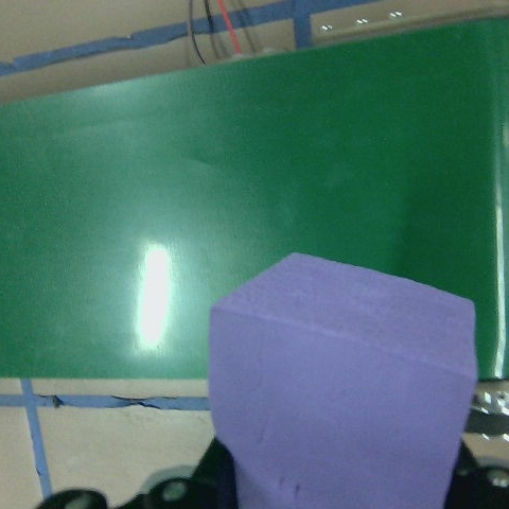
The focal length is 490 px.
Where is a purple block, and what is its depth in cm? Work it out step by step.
Location: (343, 365)
Edges: (210, 381), (475, 381)
Apparent size = 475 - 210 = 265 px
Real size ≈ 6.3 cm
Distance = focal length × real size / apparent size = 490 × 6.3 / 265 = 11.6 cm
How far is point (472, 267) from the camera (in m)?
0.210
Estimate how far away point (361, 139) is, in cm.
21.2
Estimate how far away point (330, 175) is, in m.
0.218
